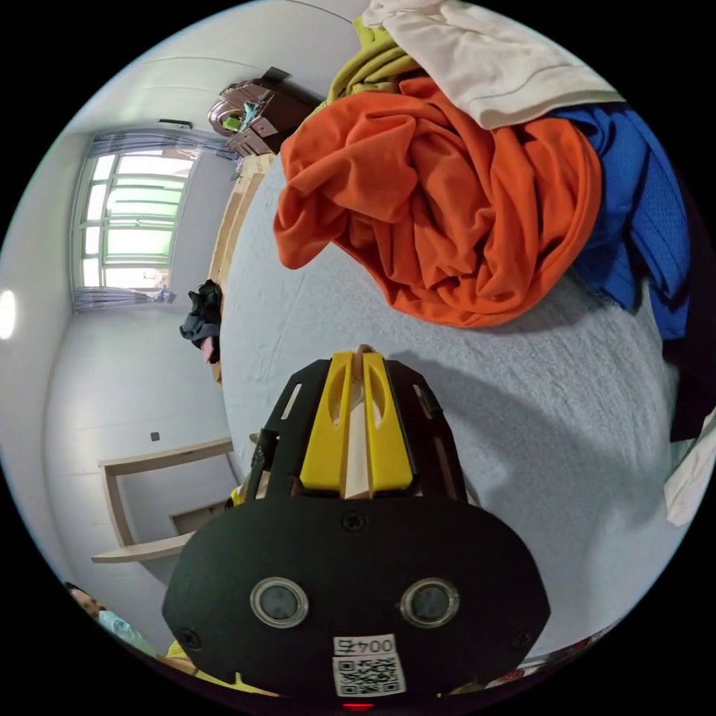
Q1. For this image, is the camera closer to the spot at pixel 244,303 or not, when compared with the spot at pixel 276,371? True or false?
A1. false

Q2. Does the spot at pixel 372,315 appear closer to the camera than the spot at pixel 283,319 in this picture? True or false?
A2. true

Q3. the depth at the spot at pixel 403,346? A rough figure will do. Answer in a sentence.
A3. The estimated depth of the spot at pixel 403,346 from the camera is 22 cm.

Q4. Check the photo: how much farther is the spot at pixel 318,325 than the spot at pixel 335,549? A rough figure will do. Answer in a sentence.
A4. The depth gap between the spot at pixel 335,549 and the farther spot at pixel 318,325 is 28 cm.

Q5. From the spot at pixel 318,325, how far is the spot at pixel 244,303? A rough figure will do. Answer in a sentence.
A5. The spot at pixel 318,325 and the spot at pixel 244,303 are 39 cm apart.

